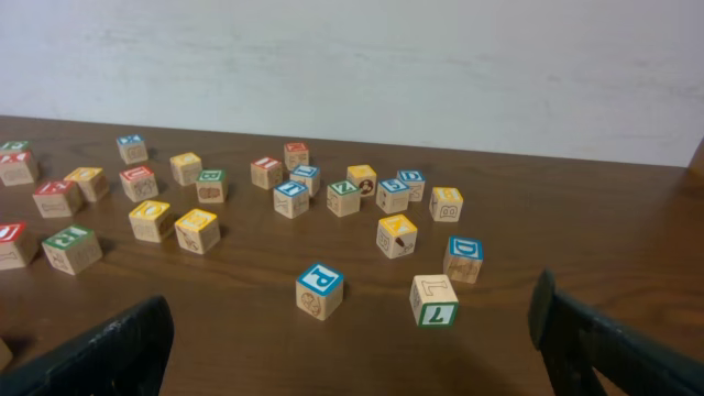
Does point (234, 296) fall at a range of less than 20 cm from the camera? Nope
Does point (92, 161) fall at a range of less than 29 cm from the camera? Nope
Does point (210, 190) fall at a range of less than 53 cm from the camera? Yep
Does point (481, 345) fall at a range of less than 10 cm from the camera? Nope
